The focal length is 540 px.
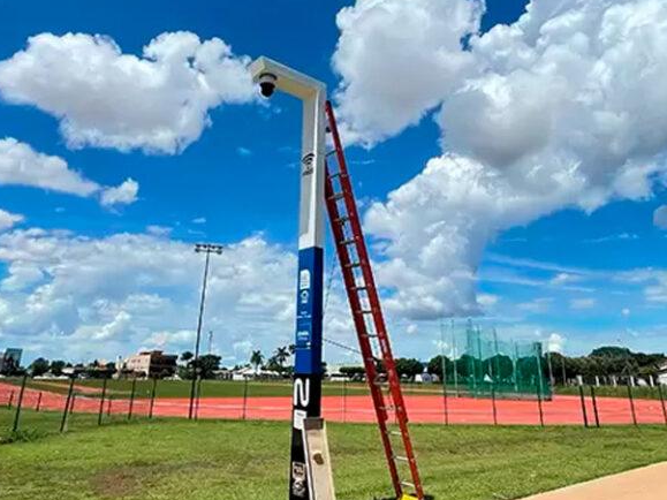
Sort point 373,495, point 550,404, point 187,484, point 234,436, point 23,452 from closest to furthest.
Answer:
1. point 373,495
2. point 187,484
3. point 23,452
4. point 234,436
5. point 550,404

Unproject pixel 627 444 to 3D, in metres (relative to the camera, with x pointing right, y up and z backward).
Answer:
(7.67, -5.06, -13.97)

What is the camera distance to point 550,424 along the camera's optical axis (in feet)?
69.7

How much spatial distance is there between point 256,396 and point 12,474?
131 feet

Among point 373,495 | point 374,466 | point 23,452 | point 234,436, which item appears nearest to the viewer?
point 373,495

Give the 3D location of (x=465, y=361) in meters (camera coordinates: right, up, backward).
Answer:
(10.70, -8.94, -43.40)

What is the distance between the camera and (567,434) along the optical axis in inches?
658

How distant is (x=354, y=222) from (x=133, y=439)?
11538mm

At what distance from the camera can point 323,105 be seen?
6644 mm

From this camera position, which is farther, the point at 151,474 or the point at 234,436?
the point at 234,436

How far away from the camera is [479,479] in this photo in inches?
320

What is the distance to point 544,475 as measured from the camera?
861 cm

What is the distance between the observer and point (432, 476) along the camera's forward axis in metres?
8.70

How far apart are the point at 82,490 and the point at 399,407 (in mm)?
5377

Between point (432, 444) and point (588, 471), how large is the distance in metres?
5.80

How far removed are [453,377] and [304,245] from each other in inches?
1623

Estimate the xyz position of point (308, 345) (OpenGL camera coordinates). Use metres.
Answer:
(-0.27, -1.02, -5.83)

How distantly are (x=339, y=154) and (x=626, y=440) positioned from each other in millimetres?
13219

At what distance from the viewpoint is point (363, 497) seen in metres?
7.07

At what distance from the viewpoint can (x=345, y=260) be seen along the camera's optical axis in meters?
6.69

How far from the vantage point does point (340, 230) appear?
6.73 metres

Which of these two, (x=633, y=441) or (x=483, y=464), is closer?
(x=483, y=464)

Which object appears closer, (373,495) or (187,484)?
(373,495)
